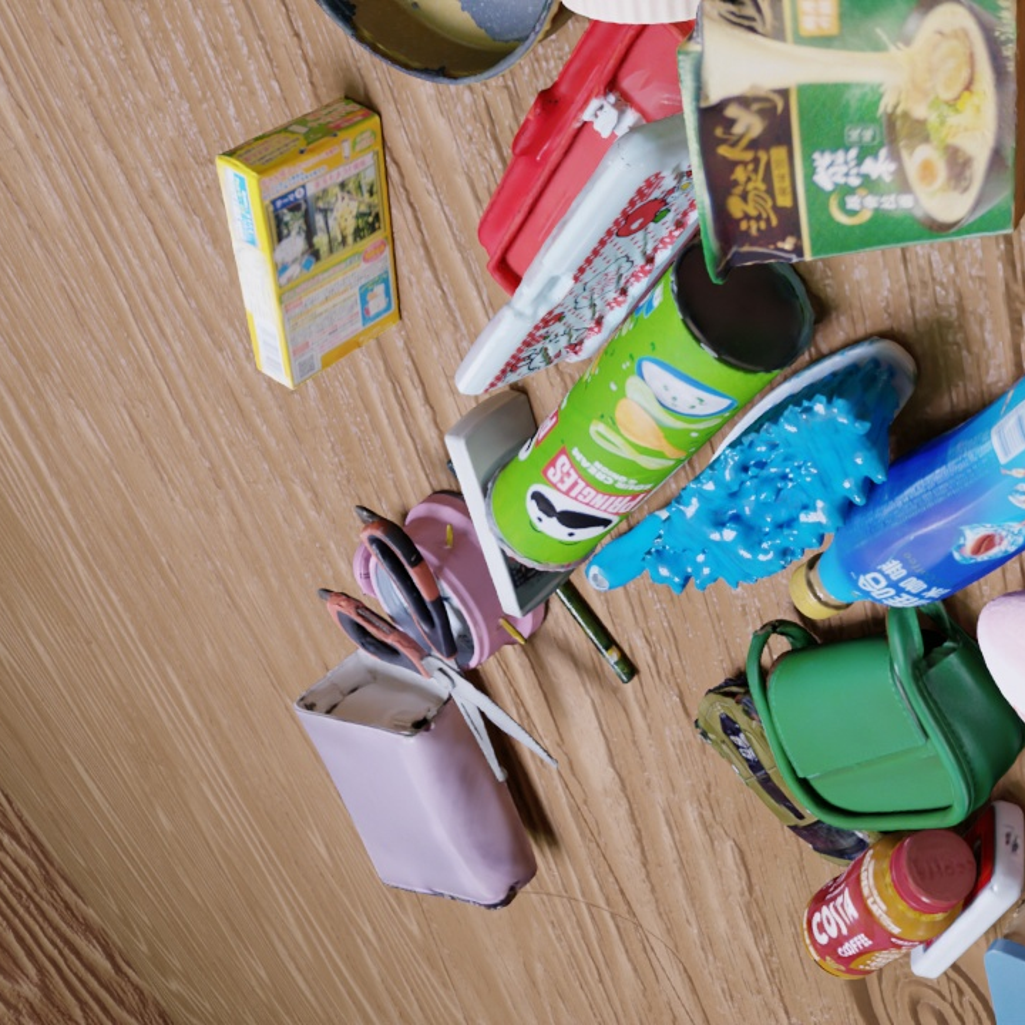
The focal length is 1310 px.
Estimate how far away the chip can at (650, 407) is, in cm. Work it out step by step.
Opposite edges: (504, 551), (792, 266)
True size across the line of sight: about 20.2 cm
Size in pixels = sqrt((792 - 504)^2 + (551 - 266)^2) = 405 px
Depth = focal length * true size / size in pixels = 1310 * 20.2 / 405 = 65.3 cm
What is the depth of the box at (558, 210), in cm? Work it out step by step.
Opposite edges: (610, 23), (560, 364)
True size across the line of sight: about 15.0 cm
Size in pixels = sqrt((610 - 560)^2 + (364 - 23)^2) = 345 px
Depth = focal length * true size / size in pixels = 1310 * 15.0 / 345 = 57.0 cm
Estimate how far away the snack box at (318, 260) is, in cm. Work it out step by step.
Opposite edges: (294, 118), (340, 358)
True size across the line of sight: about 13.4 cm
Size in pixels = sqrt((340 - 294)^2 + (358 - 118)^2) = 244 px
Depth = focal length * true size / size in pixels = 1310 * 13.4 / 244 = 71.9 cm
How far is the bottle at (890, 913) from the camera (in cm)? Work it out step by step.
Opposite edges: (815, 961), (967, 842)
True size across the line of sight: about 10.7 cm
Size in pixels = sqrt((967 - 815)^2 + (961 - 842)^2) = 193 px
Depth = focal length * true size / size in pixels = 1310 * 10.7 / 193 = 72.6 cm
